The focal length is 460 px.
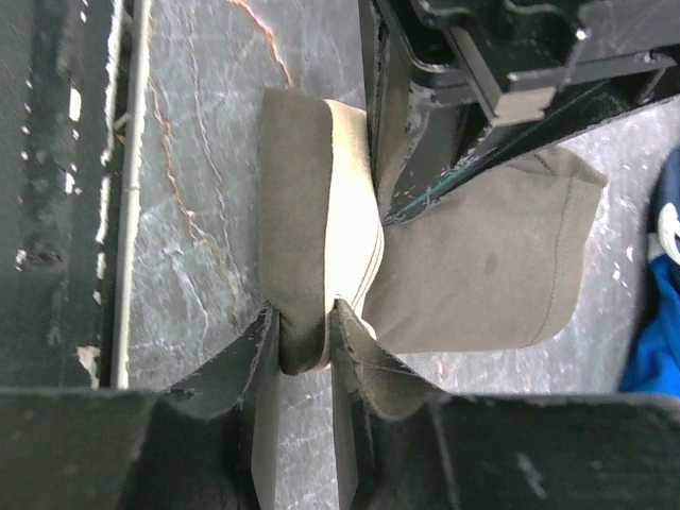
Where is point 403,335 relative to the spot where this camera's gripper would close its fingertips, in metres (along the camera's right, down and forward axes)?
(0.037, 0.016, 0.043)

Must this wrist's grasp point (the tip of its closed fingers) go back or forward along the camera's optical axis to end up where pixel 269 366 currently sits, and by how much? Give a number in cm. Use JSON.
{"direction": "back", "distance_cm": 6.0}

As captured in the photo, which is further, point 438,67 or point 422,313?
point 422,313

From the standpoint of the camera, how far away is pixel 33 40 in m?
0.105

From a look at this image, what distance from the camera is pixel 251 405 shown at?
0.222 ft

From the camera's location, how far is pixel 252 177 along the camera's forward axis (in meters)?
0.146

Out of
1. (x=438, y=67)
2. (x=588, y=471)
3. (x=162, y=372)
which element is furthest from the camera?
(x=162, y=372)

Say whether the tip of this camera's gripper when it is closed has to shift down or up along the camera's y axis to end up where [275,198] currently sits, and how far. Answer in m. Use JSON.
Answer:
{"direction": "up", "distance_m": 0.035}

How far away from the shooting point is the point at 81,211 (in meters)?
0.115

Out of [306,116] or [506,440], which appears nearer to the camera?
[506,440]

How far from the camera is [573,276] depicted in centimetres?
26.3

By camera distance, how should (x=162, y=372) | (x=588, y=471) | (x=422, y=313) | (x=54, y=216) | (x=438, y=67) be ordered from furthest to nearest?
(x=422, y=313) → (x=162, y=372) → (x=54, y=216) → (x=438, y=67) → (x=588, y=471)

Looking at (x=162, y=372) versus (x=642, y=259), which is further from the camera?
(x=642, y=259)

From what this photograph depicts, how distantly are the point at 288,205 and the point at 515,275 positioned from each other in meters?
0.145

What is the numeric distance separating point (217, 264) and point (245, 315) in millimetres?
20

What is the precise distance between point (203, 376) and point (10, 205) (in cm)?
6.8

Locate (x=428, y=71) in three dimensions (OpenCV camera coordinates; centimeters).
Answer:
(1.7, -3.5, 8.9)

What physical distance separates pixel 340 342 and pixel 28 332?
0.258ft

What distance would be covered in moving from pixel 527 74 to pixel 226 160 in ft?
0.309

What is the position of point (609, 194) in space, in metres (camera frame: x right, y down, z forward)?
(0.178, -0.040, 0.315)

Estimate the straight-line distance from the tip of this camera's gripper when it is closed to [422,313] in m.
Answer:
0.068

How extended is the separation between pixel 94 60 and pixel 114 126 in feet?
0.056

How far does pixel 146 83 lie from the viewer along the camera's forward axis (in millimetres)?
123

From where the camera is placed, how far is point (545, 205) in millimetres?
249

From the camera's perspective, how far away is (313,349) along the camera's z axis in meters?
0.143

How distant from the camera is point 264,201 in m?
0.143

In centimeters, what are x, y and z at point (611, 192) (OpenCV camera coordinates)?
(18.1, -4.2, 31.8)
